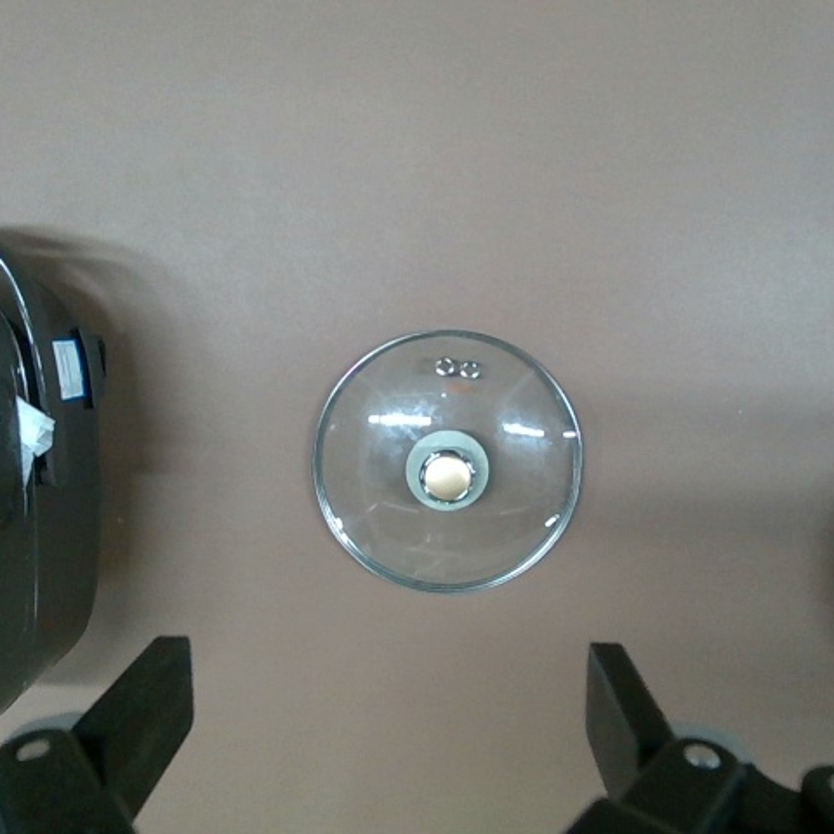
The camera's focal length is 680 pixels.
fingertip plane to the lid at 376,471:
44.4 cm.
the lid at 376,471 sideways distance from gripper:
Left: 4.2 cm.
